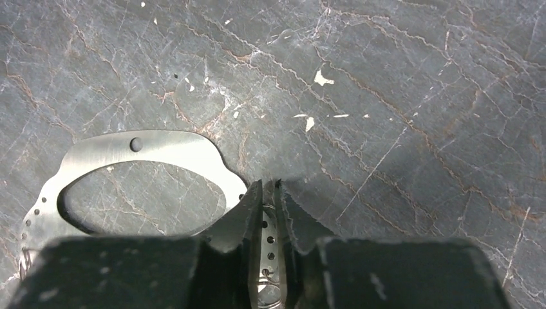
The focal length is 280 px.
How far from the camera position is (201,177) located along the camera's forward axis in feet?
0.542

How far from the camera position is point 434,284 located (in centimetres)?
3.0

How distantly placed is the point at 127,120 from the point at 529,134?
0.721 ft

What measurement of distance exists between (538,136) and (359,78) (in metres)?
0.090

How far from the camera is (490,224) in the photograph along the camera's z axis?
0.140 meters

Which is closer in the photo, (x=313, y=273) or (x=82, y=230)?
(x=313, y=273)

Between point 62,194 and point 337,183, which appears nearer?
point 337,183

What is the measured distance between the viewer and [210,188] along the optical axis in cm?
16.5

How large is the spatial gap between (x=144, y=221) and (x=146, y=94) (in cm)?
7.9

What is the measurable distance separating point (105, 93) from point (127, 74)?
1.9cm

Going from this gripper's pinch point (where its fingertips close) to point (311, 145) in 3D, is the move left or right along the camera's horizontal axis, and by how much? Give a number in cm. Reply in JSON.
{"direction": "right", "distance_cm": 2.4}

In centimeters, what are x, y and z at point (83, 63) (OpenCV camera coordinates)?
(-12.0, -5.9, 17.6)

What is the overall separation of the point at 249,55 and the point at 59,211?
16.0 cm

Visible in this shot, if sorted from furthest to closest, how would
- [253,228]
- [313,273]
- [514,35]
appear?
[514,35] → [253,228] → [313,273]

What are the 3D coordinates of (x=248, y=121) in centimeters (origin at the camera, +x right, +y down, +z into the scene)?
(-1.3, -1.9, 15.9)

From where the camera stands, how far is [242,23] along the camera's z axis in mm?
158

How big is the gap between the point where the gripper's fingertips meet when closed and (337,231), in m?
0.045

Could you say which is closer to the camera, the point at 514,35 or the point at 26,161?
the point at 514,35

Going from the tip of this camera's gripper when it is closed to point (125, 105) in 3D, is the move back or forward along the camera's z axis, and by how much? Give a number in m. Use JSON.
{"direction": "forward", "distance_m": 0.022}

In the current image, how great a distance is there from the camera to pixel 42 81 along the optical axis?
182 millimetres

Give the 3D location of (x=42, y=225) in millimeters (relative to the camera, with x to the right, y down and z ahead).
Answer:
(-153, 47, 184)

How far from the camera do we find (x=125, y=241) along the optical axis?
33 mm

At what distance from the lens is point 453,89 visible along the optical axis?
140mm

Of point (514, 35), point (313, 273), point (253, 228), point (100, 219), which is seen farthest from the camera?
point (100, 219)

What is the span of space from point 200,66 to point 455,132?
143 mm

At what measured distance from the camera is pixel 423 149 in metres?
0.144

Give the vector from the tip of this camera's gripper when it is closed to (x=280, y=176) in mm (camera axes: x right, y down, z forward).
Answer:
(7, -5, 8)
